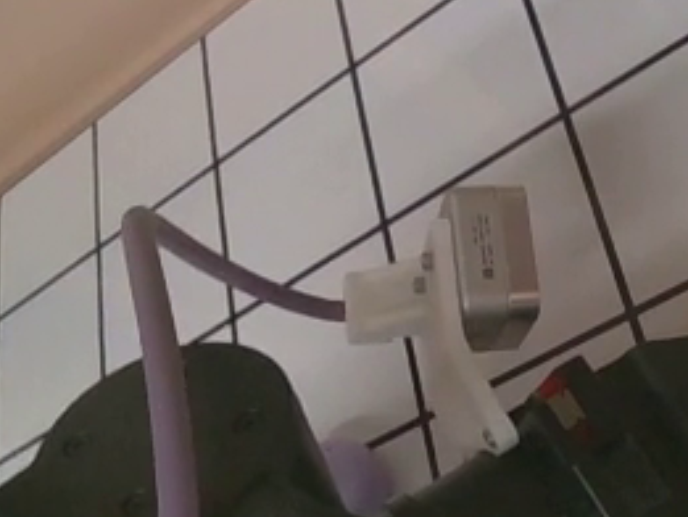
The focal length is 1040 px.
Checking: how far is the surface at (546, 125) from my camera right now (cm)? About 44.1cm from the camera.
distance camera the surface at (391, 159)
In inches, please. Approximately 19.6in.
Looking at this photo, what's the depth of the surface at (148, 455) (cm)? It's 21.4cm away.
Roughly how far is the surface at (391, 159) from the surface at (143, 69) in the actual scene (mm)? Roughly 245mm in a straight line.
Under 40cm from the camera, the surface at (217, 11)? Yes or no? No
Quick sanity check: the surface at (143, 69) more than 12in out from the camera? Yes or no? Yes
